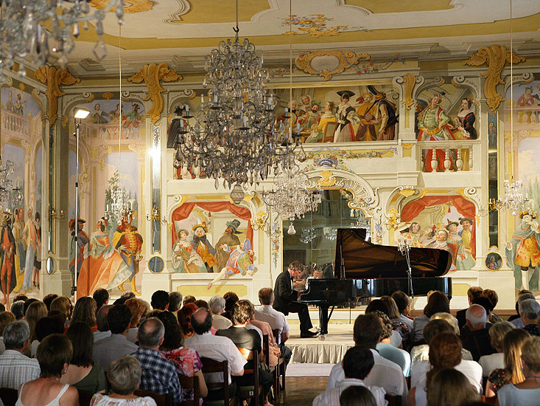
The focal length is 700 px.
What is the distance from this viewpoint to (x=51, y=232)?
15.9m

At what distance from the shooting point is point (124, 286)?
16.0m

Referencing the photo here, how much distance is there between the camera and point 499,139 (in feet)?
49.3

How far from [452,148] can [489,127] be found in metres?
0.89

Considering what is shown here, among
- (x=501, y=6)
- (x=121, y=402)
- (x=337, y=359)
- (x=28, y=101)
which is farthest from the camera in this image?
(x=28, y=101)

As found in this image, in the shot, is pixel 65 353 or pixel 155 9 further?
pixel 155 9

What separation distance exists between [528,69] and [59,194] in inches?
423

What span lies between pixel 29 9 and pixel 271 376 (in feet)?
15.0

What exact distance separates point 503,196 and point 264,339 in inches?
366

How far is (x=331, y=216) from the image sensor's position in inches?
632

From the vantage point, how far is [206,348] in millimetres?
6005

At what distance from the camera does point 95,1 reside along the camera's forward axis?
1213cm

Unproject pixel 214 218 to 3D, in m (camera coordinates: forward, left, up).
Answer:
(15.92, 1.25, -0.36)

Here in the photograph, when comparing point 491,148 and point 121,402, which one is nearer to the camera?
point 121,402

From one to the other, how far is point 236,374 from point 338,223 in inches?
397

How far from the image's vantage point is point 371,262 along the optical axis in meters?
11.9

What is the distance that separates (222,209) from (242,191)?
606 cm

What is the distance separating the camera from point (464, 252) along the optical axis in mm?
15073

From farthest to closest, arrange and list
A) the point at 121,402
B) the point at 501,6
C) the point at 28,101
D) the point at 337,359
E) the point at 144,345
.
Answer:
the point at 28,101, the point at 501,6, the point at 337,359, the point at 144,345, the point at 121,402

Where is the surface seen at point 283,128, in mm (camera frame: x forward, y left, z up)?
(9374, -177, 985)

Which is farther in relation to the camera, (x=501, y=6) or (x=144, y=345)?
(x=501, y=6)

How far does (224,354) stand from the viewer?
601 centimetres

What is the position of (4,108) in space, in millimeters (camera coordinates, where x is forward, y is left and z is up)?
(14345, 5382, 1906)
